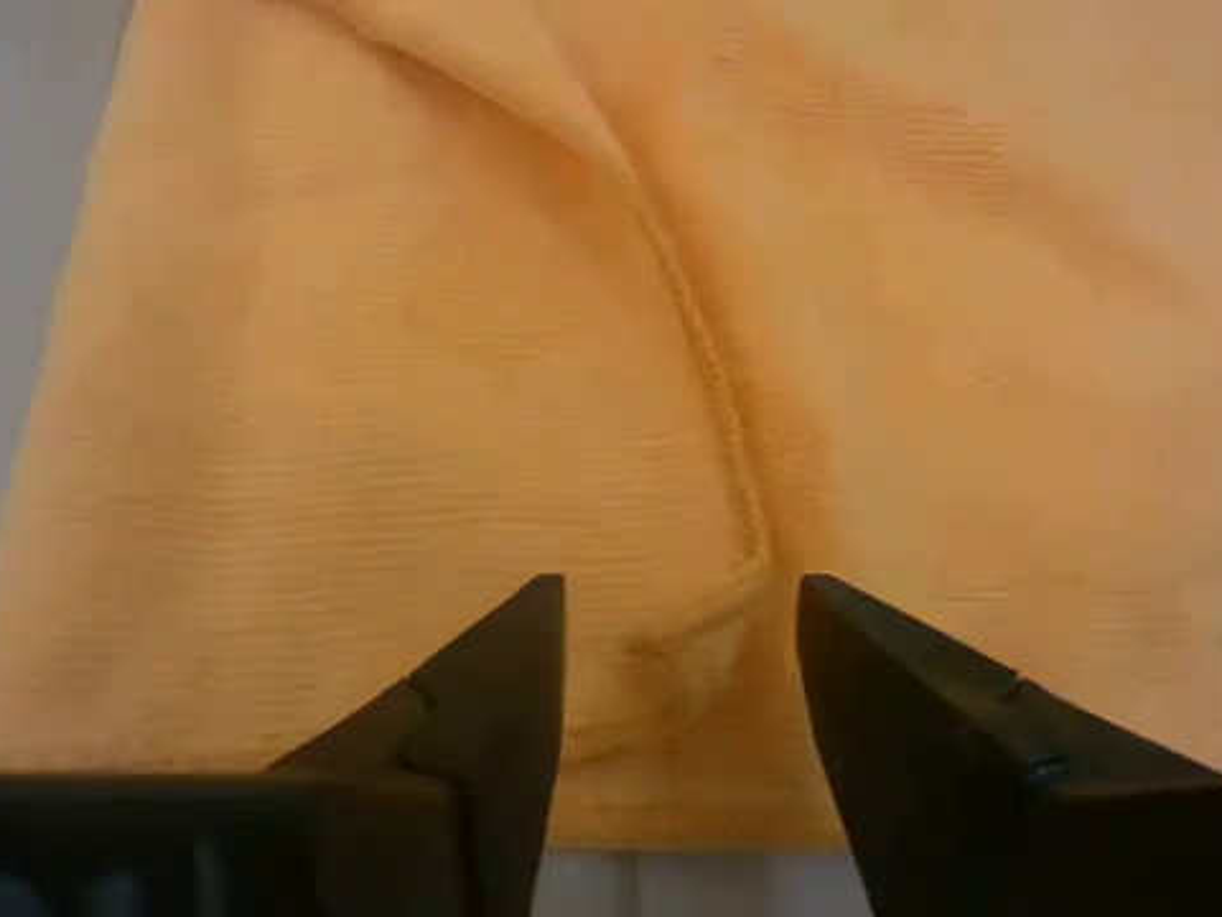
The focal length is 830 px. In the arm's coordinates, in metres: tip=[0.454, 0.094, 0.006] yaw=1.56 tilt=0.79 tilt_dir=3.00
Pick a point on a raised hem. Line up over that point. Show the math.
Raised hem: pixel (742, 497)
Going straight down, the gripper lands at: (661, 629)
Gap right in the image ≈ 0.014 m
Gap up in the image ≈ 0.022 m
Image right, in the arm's axes = (cos(yaw), sin(yaw)) = (cos(1.56), sin(1.56)) = (0.011, 1.000)
Image up, in the arm's axes = (-sin(yaw), cos(yaw)) = (-1.000, 0.011)
Move = gap right * image right + gap up * image up = 0.014 * (0.011, 1.000) + 0.022 * (-1.000, 0.011) = (-0.022, 0.014) m
New position = tip + move = (0.454, 0.094) + (-0.022, 0.014) = (0.432, 0.108) m
Length of the move = sqrt((-0.022)^2 + 0.014^2) = 0.026 m
Lined up before moving (within 0.02 m)? 0.026 >= 0.02, so no
